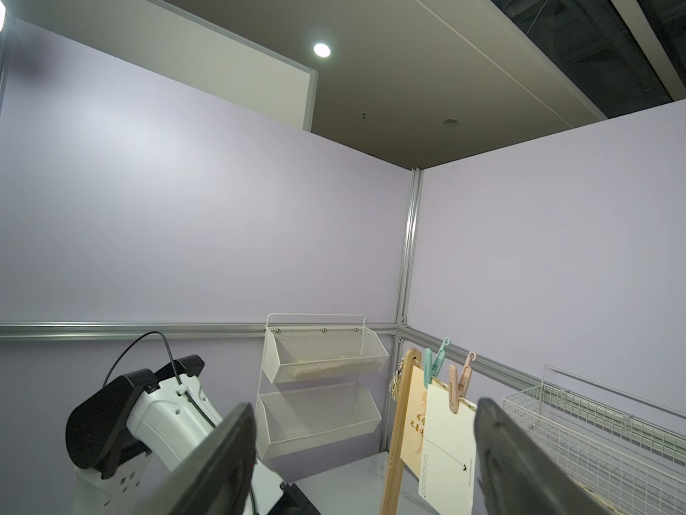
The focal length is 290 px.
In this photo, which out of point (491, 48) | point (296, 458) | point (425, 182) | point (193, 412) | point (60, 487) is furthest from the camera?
point (491, 48)

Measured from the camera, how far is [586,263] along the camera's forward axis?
0.573 metres

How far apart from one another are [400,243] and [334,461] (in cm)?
69.5

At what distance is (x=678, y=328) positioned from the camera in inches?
17.83

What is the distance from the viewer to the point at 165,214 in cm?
69.1

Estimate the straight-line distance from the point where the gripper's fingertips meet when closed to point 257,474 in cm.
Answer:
29.6

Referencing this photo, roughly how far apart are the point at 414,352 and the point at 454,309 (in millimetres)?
421

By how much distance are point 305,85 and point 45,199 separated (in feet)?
2.500

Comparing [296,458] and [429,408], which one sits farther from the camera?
[296,458]

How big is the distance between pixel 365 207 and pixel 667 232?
701mm

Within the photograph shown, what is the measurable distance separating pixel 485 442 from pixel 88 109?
0.842 meters

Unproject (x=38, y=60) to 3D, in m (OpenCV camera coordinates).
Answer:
(-0.576, -0.349, 0.582)

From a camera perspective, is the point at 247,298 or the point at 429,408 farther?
the point at 247,298

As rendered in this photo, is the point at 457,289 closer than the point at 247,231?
No

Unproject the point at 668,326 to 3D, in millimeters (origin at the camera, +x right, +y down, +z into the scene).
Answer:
(563, 111, 463)

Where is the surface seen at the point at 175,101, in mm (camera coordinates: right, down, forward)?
(-384, -336, 686)

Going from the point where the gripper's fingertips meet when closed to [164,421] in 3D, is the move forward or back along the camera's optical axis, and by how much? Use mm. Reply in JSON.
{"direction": "forward", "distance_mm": 247}

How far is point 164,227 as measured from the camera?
69.2 cm

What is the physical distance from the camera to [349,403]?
0.916 meters

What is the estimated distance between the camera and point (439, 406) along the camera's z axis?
41.3cm

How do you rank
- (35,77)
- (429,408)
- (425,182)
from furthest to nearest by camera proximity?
(425,182)
(35,77)
(429,408)

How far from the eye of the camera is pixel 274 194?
0.806m

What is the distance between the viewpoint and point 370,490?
82.2 centimetres

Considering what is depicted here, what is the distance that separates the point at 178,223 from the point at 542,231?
0.860m

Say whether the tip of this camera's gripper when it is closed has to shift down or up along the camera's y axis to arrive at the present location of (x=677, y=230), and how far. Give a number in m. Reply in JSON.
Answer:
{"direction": "up", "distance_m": 0.093}

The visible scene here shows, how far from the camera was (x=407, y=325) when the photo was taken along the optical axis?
40.10 inches

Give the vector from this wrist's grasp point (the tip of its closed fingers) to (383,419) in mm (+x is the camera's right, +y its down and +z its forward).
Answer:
(143, 495, 947)
